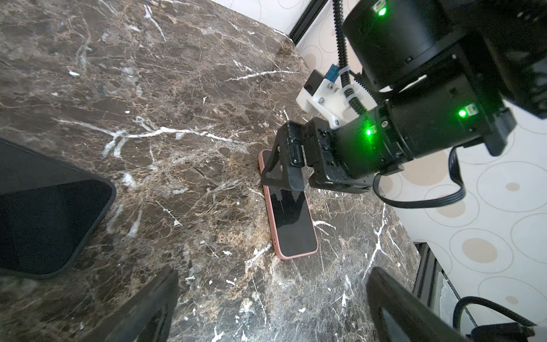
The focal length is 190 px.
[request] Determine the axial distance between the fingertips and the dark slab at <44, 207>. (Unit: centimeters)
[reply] approximately 5.5 cm
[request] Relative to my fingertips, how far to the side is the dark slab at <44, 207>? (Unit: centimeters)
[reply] 16.5 cm left
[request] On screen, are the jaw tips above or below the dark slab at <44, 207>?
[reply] below
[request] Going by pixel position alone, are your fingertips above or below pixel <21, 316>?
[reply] above
